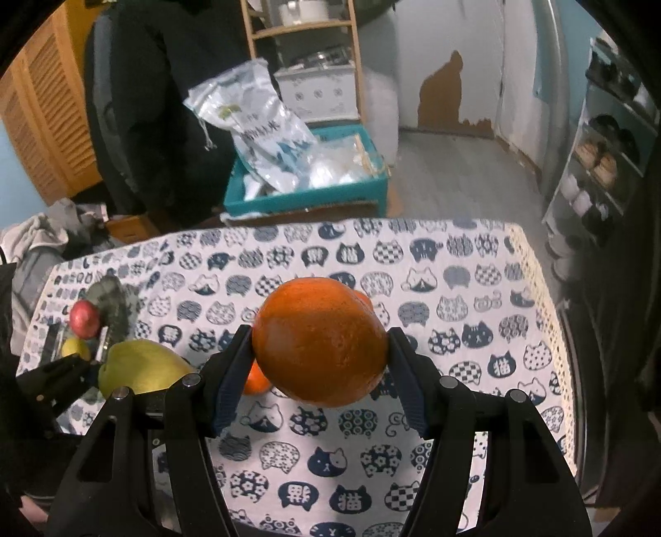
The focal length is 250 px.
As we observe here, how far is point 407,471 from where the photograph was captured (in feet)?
0.592

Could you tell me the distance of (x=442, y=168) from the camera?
1095 millimetres

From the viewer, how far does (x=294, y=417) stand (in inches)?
9.51

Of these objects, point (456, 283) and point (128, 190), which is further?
point (128, 190)

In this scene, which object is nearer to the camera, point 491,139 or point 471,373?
point 471,373

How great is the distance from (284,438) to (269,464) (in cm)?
3.4

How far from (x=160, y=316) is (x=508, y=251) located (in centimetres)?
51.8

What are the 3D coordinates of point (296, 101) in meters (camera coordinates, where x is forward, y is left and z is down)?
(0.602, 0.063, -0.463)

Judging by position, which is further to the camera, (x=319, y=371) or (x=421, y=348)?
(x=421, y=348)

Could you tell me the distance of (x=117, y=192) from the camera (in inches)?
23.25

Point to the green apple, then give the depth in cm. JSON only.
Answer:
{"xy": [140, 368], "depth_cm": 11.8}

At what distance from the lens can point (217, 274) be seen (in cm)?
36.7

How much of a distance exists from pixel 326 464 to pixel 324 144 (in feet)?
1.745

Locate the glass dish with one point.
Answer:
(109, 302)

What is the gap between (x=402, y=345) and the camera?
3.83 inches

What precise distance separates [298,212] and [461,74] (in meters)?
1.433

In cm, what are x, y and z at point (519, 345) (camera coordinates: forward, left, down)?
(22.5, -23.9, 9.4)

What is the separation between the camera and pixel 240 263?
14.70 inches

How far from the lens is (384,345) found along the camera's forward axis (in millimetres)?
101
